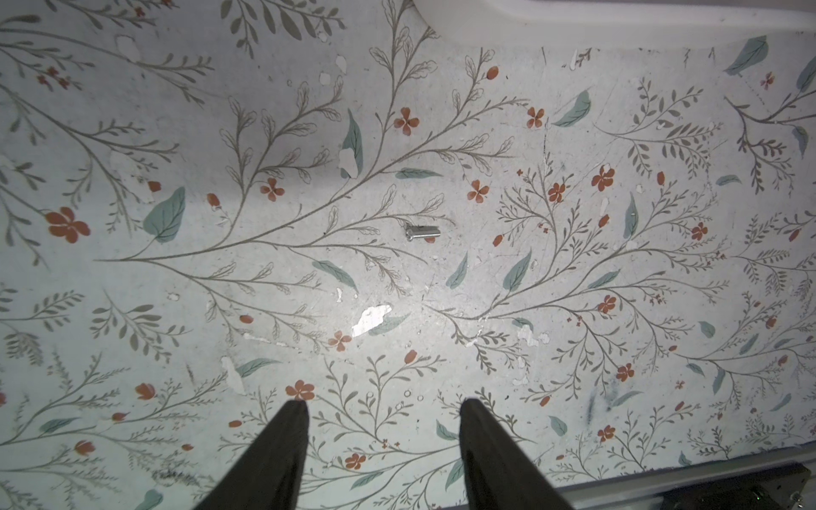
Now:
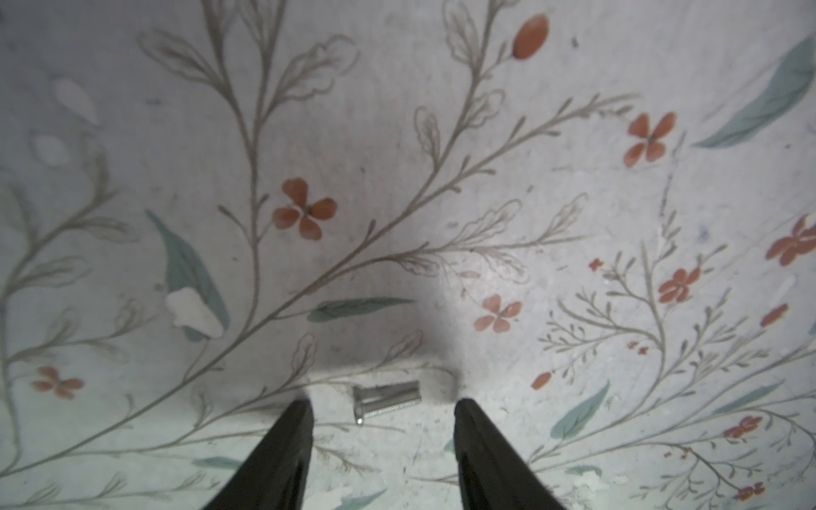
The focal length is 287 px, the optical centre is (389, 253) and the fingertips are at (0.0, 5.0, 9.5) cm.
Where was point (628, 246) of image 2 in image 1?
[532, 166]
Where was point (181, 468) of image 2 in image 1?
[305, 266]
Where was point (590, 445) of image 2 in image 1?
[524, 300]
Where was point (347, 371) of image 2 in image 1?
[406, 212]
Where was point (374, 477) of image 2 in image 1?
[405, 300]
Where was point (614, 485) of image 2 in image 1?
[541, 343]
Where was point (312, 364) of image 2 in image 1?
[391, 203]
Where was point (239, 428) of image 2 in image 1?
[345, 240]
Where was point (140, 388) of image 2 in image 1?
[308, 201]
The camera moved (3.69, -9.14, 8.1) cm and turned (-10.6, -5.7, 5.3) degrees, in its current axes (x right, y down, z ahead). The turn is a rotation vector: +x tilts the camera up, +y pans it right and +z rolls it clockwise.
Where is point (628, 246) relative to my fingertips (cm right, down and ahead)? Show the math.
Same point in image 1: (532, 166)
Lens distortion: small
Without the rotation = (532, 166) rotated by (10.6, 5.7, -5.3) degrees = (571, 80)
Disparity in y = 80 - 246 = -166 px
Pixels from centre = 80 - 253 = -173 px
Depth = (focal length * move down - pixels from centre * move ahead) / disparity = (287 * (-9.14) - (-173) * 8.1) / (-166) = (-2623.18 - (-1401.3)) / (-166) = -1221.88 / (-166) = 7.4 cm
Right of the camera = (x - centre x) * depth / focal length = (628 - 389) * 7.4 / 287 = 6.2 cm
Down from the camera = (y - centre y) * depth / focal length = (246 - 253) * 7.4 / 287 = -0.2 cm
From the fingertips = (right, down, depth) - fingertips = (6.2, -0.2, 7.4) - (0.0, 5.0, 9.5) = (6.2, -5.2, -2.1) cm
Between the fingers? no
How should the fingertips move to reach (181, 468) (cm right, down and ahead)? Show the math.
Same point in image 1: (305, 266)
Lens distortion: small
Without the rotation = (305, 266) rotated by (10.6, 5.7, -5.3) degrees = (334, 219)
Disparity in y = 219 - 468 = -249 px
Pixels from centre = 219 - 253 = -34 px
Depth = (focal length * move down - pixels from centre * move ahead) / disparity = (287 * (-9.14) - (-34) * 8.1) / (-249) = (-2623.18 - (-275.4)) / (-249) = -2347.78 / (-249) = 9.4 cm
Right of the camera ~ -6.8 cm
Down from the camera ~ 6.6 cm
From the fingertips = (right, down, depth) - fingertips = (-6.8, 6.6, 9.4) - (0.0, 5.0, 9.5) = (-6.8, 1.6, -0.1) cm
Between the fingers? no
